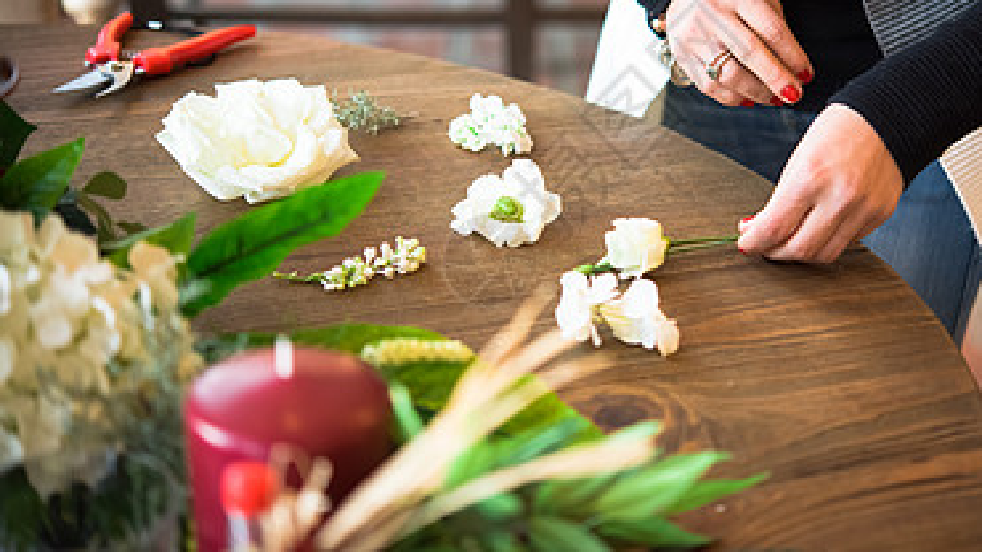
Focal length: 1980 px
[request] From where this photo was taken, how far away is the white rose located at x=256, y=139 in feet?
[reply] Approximately 4.6 feet.
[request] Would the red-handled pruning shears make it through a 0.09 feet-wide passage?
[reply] No.
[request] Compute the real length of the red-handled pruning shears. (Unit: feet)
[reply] Approximately 0.6 feet.
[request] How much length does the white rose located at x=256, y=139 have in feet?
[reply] Approximately 0.4 feet.
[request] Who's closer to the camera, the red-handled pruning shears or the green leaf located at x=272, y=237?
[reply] The green leaf.
